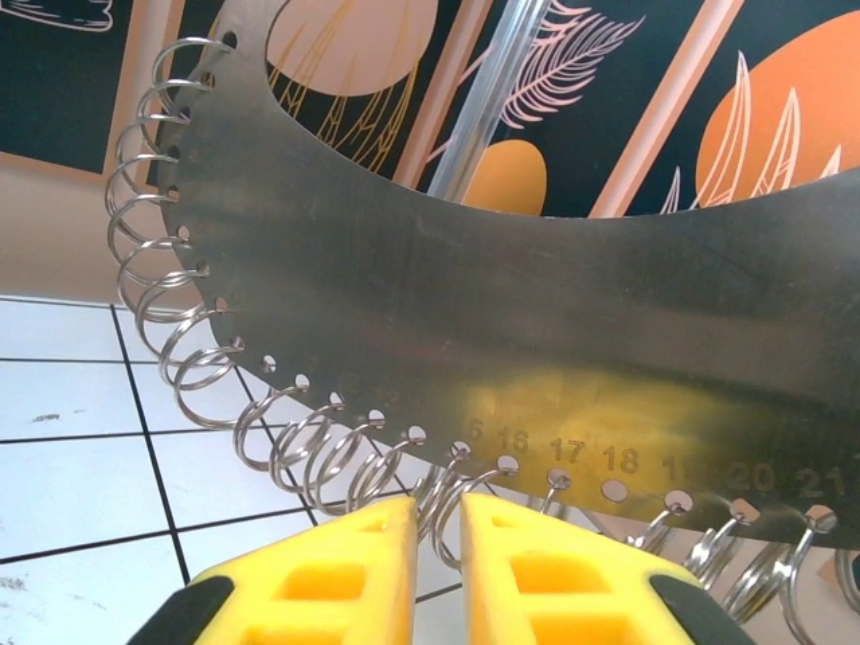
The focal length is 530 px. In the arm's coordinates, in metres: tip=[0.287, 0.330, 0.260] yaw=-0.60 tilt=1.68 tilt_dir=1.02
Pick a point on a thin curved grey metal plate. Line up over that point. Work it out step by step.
Thin curved grey metal plate: pixel (538, 296)
Spot straight below the gripper: below the image
Offset right in the image ≈ 0.000 m
Offset up in the image ≈ 0.014 m
Image right, in the arm's axes = (cos(yaw), sin(yaw)) = (cos(-0.60), sin(-0.60)) = (0.825, -0.565)
Image up, in the arm's axes = (-sin(yaw), cos(yaw)) = (0.565, 0.825)
Move = offset right × image right + offset up × image up = 0.000 × (0.825, -0.565) + 0.014 × (0.565, 0.825) = (0.008, 0.012) m
Goal = tip + move = (0.287, 0.330) + (0.008, 0.012) = (0.295, 0.342) m
Length of the move = √(0.008² + 0.012²) = 0.014 m
Lined up before moving (within 0.02 m)? 0.014 < 0.02, so yes
